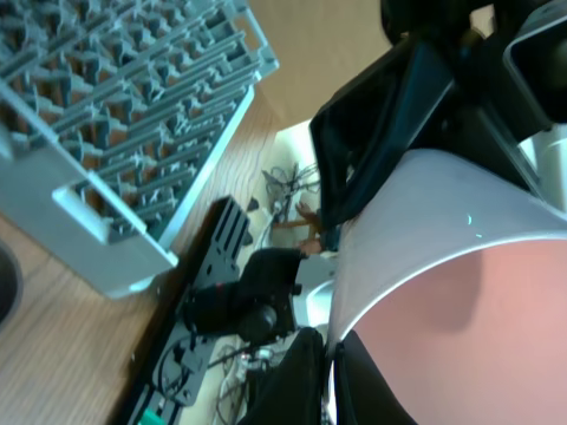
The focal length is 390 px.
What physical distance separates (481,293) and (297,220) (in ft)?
7.814

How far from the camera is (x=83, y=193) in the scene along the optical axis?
337mm

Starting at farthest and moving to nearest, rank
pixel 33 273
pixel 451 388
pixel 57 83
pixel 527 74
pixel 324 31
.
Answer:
pixel 324 31 > pixel 57 83 > pixel 33 273 > pixel 527 74 > pixel 451 388

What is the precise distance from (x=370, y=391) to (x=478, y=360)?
0.071 m

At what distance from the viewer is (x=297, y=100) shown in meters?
0.862

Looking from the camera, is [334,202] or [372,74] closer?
[334,202]

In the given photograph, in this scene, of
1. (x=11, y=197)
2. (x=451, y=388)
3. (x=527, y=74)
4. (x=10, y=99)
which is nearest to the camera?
(x=451, y=388)

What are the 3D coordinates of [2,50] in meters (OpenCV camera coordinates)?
(-0.244, -0.143, 0.362)

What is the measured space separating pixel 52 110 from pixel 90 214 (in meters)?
0.122

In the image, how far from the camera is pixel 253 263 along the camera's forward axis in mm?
413

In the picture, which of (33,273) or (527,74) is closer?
(527,74)

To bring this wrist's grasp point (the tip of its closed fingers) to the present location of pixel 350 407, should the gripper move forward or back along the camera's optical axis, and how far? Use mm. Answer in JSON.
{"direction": "back", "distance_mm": 35}

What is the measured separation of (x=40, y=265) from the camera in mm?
360

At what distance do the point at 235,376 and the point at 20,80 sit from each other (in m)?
0.416

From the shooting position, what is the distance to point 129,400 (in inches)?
15.32

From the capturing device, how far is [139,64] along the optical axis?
50.3 centimetres

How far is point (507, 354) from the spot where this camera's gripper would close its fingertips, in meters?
0.062

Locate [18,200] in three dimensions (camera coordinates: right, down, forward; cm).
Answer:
(-21.2, -1.0, 33.0)

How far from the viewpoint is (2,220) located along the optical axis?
1.129 ft

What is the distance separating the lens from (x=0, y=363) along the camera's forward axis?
0.316 meters

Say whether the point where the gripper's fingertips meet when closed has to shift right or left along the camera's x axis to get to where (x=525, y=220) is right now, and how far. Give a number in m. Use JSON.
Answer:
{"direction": "right", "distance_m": 0.039}

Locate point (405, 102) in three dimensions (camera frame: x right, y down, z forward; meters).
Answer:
(0.042, -0.038, 0.127)

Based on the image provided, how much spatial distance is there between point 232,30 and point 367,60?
0.920ft

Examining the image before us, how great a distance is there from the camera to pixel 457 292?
124mm

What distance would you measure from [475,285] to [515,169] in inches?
2.28

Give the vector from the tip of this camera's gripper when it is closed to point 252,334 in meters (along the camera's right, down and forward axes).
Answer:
(-0.040, 0.094, 0.311)

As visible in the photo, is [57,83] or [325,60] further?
[325,60]
